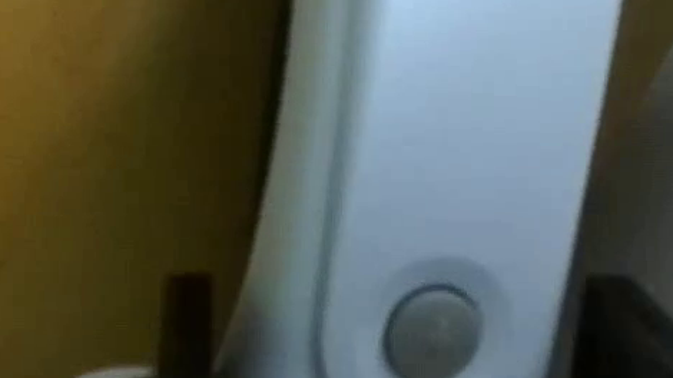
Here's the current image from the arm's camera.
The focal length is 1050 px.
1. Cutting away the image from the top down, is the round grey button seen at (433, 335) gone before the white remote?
no
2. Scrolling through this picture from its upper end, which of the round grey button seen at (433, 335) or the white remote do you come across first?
the white remote
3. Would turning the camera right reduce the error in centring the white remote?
yes
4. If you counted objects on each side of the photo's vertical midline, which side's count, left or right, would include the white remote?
right
